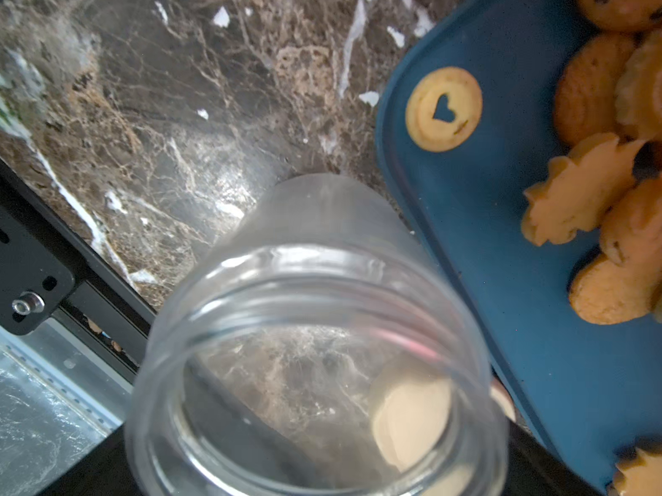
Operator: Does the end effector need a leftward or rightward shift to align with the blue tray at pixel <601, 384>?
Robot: right
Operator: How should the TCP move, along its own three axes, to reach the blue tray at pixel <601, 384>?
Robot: right by 0.165 meters, down by 0.048 meters and forward by 0.052 meters
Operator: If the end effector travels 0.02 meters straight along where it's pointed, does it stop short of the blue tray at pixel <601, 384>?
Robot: yes
